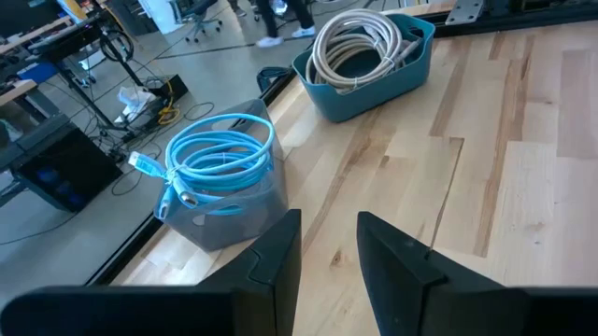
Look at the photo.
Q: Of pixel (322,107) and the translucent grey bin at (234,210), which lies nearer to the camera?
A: the translucent grey bin at (234,210)
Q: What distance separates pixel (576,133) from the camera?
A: about 32 centimetres
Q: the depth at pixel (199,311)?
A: about 4 centimetres
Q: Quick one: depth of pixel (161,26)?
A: about 455 centimetres
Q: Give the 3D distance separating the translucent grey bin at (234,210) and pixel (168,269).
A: about 13 centimetres
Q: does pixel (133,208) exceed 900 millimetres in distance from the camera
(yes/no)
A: yes
